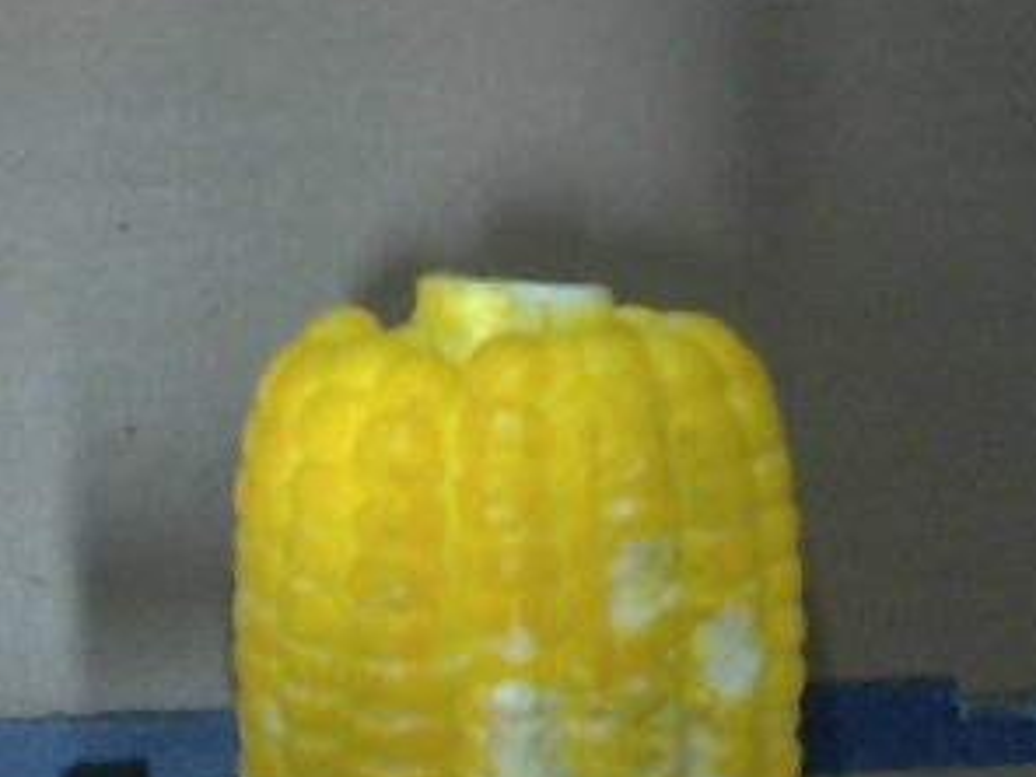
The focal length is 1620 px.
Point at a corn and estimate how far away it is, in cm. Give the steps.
Location: (519, 582)
Opposite edges: (236, 661), (803, 661)
Apparent size = 803 - 236 = 567 px
Actual size ≈ 4.8 cm
Depth = focal length × actual size / apparent size = 1620 × 4.8 / 567 = 13.7 cm
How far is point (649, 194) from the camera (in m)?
0.175
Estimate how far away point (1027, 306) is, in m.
0.176
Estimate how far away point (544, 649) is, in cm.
12.6
